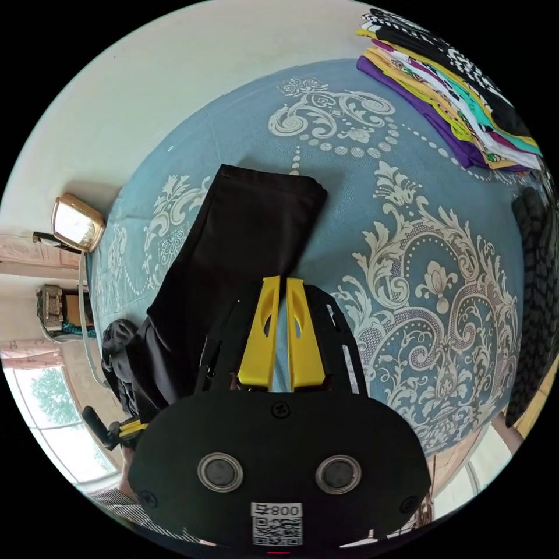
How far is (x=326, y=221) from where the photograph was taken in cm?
16.3

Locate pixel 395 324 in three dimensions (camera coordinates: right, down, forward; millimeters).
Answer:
(116, 40, 139)

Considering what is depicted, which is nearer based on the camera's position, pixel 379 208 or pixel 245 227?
pixel 379 208

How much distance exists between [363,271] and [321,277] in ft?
0.142

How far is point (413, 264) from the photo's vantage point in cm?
13.3

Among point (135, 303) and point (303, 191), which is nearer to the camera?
point (303, 191)

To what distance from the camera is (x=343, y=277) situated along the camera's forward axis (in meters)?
0.157

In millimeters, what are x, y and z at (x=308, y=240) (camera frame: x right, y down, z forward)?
(31, -48, 170)

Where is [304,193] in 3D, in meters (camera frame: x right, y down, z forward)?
(0.028, -0.104, 0.167)

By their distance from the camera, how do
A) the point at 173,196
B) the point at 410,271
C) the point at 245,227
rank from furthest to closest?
1. the point at 173,196
2. the point at 245,227
3. the point at 410,271

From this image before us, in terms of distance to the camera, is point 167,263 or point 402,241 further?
point 167,263

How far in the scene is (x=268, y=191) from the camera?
0.184m

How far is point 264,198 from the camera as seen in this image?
18.8cm

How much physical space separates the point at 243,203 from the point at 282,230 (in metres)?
0.072

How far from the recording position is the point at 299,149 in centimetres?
17.7

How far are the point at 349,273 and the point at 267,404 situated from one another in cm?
14.1

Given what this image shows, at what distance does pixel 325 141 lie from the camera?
6.50 inches

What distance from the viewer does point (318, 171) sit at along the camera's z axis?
0.168 m

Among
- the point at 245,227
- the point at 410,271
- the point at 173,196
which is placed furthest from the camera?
the point at 173,196

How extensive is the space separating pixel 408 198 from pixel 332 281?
0.131 meters

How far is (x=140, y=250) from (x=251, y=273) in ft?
1.113

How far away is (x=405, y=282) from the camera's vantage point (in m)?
0.136

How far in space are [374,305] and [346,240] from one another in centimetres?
7.2
